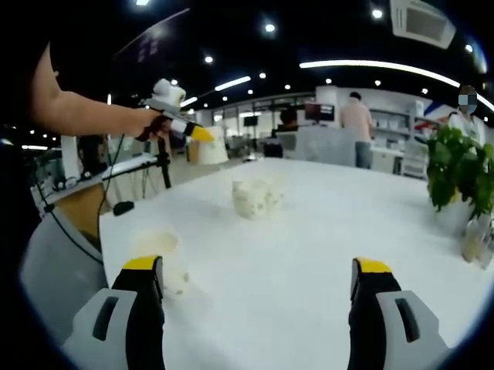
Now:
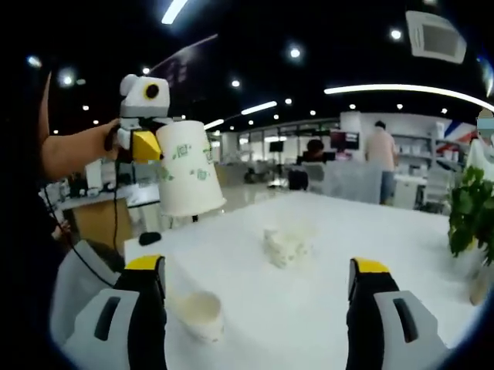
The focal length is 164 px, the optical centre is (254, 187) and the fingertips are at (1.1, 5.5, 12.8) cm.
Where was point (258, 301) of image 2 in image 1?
[226, 252]
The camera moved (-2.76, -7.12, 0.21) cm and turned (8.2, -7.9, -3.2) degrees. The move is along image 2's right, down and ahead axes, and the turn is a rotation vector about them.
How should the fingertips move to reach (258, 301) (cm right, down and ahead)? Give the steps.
Same point in image 1: (226, 252)
Lens distortion: too large to triangulate
Depth ≈ 28.4 cm
Right of the camera ≈ 0.8 cm
Down from the camera ≈ 24.2 cm
From the fingertips = (right, down, depth) − fingertips = (0.8, 24.2, 28.4) − (1.1, 5.5, 12.8) = (-0.3, 18.7, 15.6) cm
Would the fingertips close on that exact spot? no
